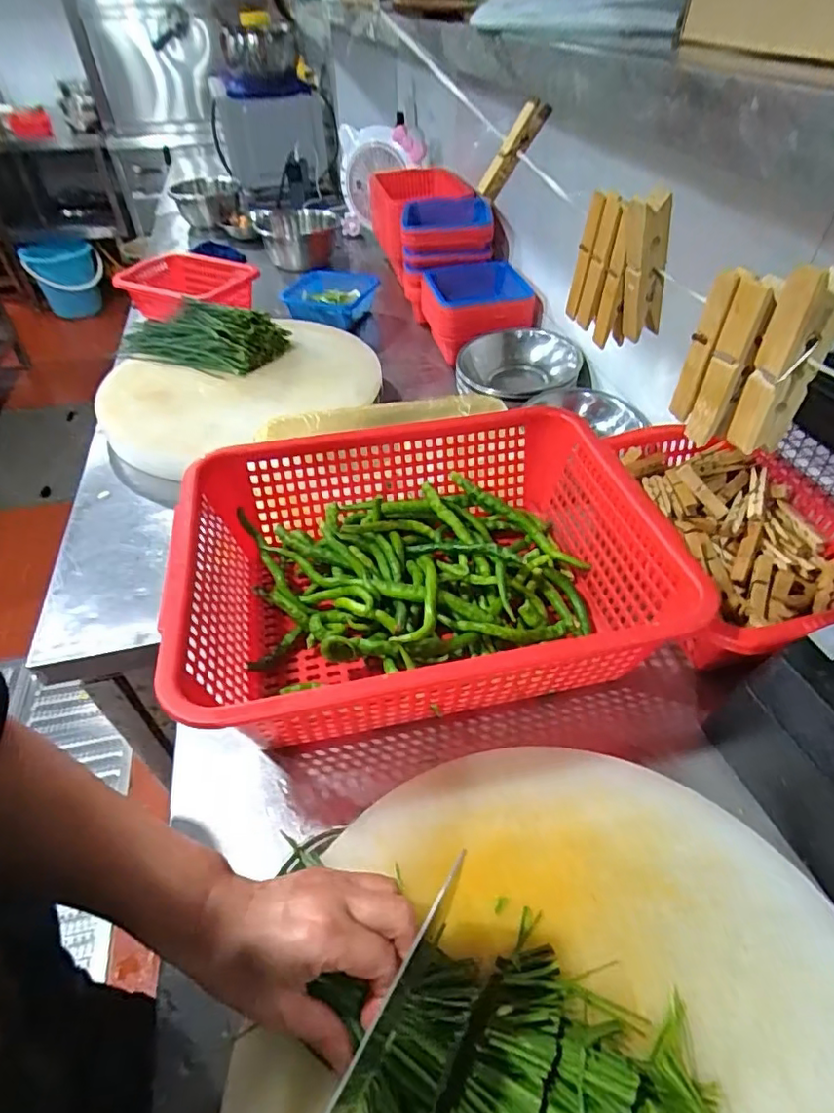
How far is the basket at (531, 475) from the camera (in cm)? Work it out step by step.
Endpoints: (155, 670), (717, 591)
Physical size ~ 50.0 cm
Size in the image = sqrt((717 - 155)**2 + (670 - 591)**2) = 568 px
Focal length ~ 570 px
Distance from the camera = focal length * physical size / size in the image = 570 * 50.0 / 568 = 50.2 cm
